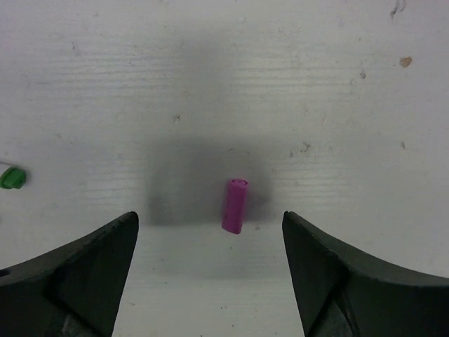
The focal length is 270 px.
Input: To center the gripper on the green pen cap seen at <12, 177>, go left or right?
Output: left
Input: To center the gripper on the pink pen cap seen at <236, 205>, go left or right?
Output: right
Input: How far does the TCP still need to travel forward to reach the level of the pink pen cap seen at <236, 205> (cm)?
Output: 1.1
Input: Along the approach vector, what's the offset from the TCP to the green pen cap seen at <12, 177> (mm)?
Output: 15
